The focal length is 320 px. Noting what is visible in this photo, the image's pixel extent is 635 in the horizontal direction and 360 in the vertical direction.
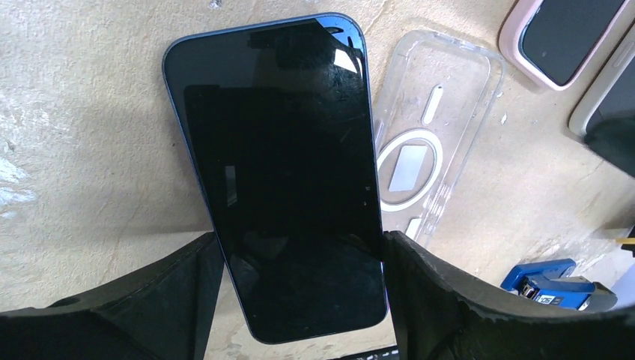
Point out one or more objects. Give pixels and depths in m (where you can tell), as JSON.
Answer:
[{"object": "pink-cased phone", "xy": [558, 37], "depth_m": 0.177}, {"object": "clear phone case", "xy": [442, 142]}]

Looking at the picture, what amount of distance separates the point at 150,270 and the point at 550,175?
31.6cm

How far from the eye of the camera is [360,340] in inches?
11.17

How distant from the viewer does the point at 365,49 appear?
0.368ft

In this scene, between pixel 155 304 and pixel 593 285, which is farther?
pixel 593 285

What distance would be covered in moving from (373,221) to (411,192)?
0.267ft

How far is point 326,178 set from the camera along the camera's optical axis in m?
0.13

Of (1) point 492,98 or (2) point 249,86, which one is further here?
(1) point 492,98

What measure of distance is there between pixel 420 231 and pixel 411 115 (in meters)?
0.10

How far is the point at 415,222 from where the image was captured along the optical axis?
0.745ft

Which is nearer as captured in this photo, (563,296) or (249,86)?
(249,86)

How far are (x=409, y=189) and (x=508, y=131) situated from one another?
0.08 meters

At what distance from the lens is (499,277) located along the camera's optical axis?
1.153 feet

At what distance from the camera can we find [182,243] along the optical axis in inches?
6.04

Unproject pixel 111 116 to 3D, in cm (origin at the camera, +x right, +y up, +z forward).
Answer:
(-7.6, 2.4, 11.4)

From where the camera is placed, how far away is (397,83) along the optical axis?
0.16 m

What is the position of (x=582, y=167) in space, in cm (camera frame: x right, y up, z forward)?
(24.9, 1.5, 30.3)

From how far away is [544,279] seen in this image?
1.166ft
